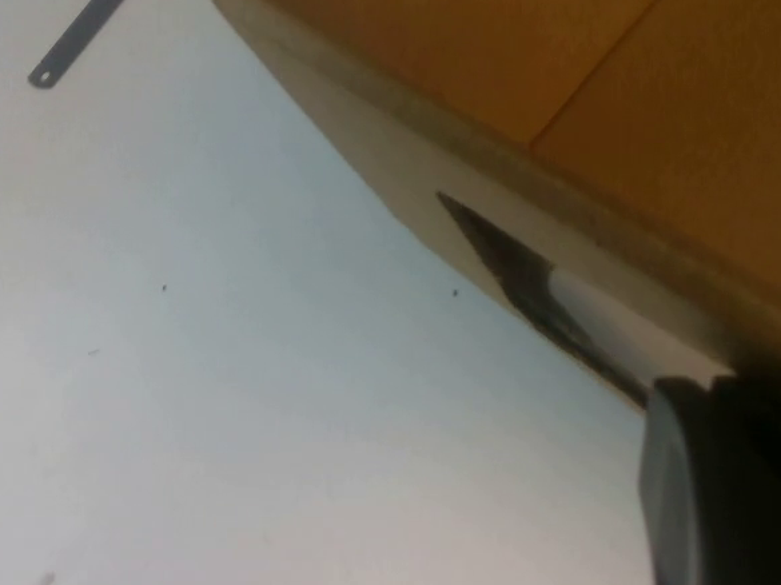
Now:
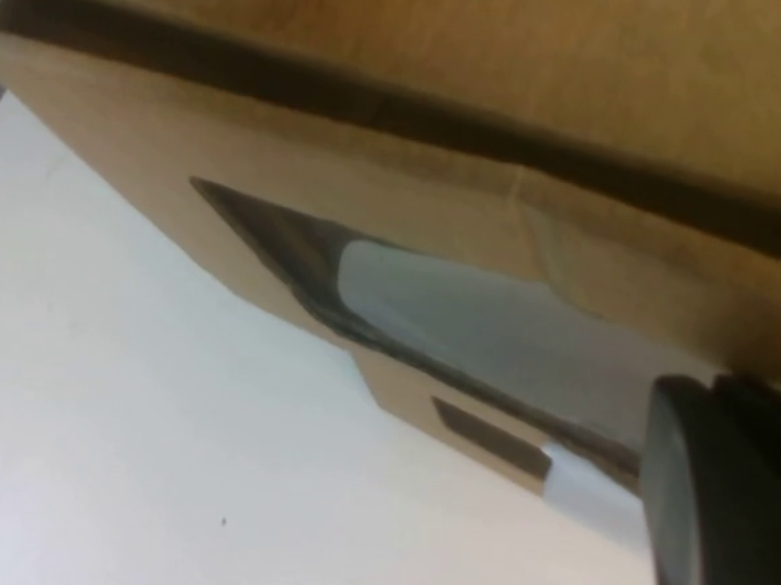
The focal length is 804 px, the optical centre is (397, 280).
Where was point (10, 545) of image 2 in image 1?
[217, 294]
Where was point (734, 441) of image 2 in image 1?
on the gripper
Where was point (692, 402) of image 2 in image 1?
on the gripper
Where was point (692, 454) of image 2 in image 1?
on the gripper
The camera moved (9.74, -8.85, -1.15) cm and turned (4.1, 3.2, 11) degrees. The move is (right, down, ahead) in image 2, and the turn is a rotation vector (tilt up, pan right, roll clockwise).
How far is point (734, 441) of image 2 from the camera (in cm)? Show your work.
Same point in image 1: it moves with the camera, so can't triangulate
Depth by eye ≈ 9.1 cm
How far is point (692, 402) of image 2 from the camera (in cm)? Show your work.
Same point in image 1: it moves with the camera, so can't triangulate
Depth by eye ≈ 10.2 cm
